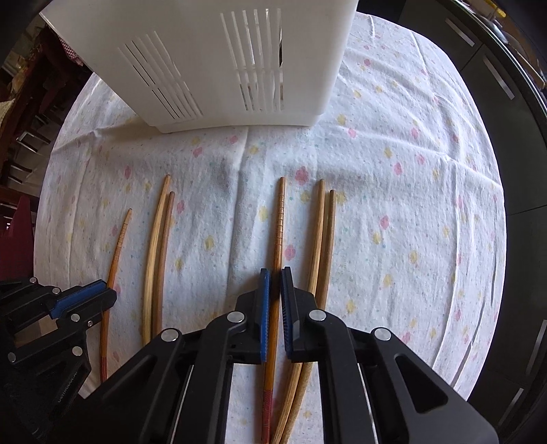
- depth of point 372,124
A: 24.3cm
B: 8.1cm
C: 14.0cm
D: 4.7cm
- C
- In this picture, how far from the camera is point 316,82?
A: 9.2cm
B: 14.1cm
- A
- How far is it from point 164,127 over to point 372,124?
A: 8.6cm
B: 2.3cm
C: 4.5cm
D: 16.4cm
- D
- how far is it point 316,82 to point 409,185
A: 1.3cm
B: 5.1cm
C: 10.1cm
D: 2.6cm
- C
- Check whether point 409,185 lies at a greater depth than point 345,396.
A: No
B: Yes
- B
